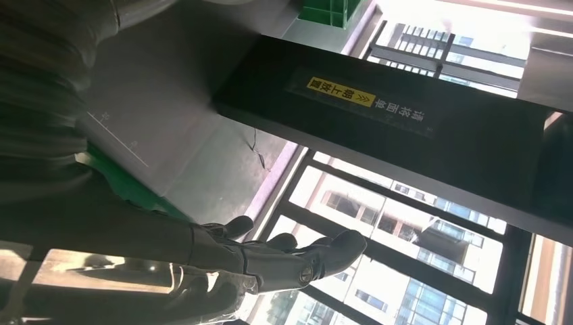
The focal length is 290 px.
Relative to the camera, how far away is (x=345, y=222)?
2568mm

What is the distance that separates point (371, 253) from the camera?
7.802ft

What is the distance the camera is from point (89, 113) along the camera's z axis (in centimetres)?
25.2

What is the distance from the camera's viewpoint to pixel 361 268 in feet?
7.649

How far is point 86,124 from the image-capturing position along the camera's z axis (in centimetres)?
25.3

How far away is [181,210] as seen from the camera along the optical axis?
1.512 feet
